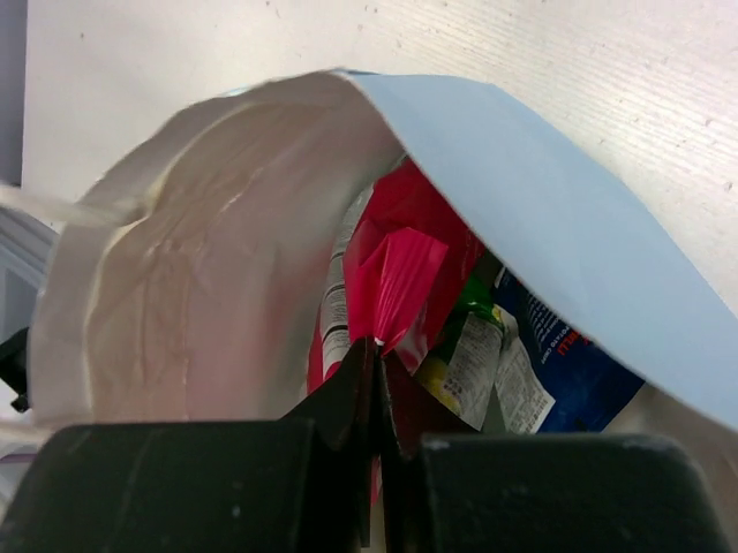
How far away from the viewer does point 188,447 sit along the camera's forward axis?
0.03 m

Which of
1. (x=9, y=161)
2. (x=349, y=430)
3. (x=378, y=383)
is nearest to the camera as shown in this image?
(x=349, y=430)

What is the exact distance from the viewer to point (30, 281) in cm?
58.1

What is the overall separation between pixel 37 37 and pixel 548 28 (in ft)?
1.68

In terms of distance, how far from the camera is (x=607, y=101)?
0.947ft

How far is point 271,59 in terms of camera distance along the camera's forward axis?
37.3cm

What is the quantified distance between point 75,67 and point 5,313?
376 millimetres

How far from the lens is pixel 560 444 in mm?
33

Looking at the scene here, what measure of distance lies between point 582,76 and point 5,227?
26.71 inches

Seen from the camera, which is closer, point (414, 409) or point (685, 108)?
point (414, 409)

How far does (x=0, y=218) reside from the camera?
1.886ft

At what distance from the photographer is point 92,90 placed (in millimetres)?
462

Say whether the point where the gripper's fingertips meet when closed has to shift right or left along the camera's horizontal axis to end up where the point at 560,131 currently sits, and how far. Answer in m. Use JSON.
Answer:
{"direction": "right", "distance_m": 0.124}

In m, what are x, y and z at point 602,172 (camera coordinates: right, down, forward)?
(0.148, -0.074, 0.298)

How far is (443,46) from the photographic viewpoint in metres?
0.32

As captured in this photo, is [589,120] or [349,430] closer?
[349,430]

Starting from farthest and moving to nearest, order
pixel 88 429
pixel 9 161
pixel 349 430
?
pixel 9 161 > pixel 349 430 > pixel 88 429

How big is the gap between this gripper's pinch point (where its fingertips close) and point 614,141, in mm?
239

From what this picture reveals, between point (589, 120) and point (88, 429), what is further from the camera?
point (589, 120)

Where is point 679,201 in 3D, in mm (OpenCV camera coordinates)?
(193, -53, 288)

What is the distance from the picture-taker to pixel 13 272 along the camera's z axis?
598mm

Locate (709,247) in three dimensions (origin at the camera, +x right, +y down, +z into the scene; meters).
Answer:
(0.213, -0.024, 0.288)

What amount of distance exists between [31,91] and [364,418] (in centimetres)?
61.2

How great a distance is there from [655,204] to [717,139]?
48mm

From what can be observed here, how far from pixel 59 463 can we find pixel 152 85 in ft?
1.59

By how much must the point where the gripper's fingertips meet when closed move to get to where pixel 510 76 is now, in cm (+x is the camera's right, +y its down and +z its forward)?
(9.1, -15.9, 15.8)

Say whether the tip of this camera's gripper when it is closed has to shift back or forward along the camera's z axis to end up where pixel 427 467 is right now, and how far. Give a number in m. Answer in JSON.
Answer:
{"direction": "back", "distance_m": 0.115}
